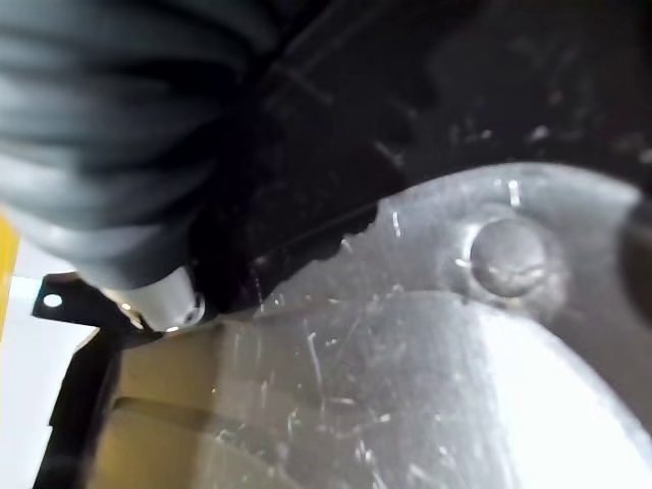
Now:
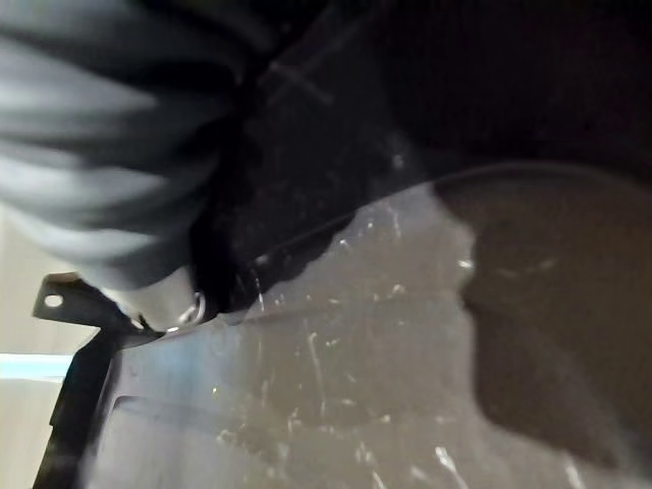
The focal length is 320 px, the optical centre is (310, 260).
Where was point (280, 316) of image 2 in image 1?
moved
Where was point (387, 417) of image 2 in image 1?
moved
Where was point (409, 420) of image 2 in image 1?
moved
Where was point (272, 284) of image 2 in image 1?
moved
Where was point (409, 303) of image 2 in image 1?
moved
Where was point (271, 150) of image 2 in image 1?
on the gripper
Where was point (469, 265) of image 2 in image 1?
moved
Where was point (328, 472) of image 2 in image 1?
moved
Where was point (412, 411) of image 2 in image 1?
moved
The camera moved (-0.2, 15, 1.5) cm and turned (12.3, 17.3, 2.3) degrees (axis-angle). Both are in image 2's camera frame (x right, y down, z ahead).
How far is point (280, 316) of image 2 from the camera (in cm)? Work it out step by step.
Same point in image 1: it moved, so can't triangulate
Estimated depth ≈ 9.8 cm
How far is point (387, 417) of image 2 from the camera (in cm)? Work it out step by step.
Same point in image 1: it moved, so can't triangulate
Estimated depth ≈ 7.5 cm
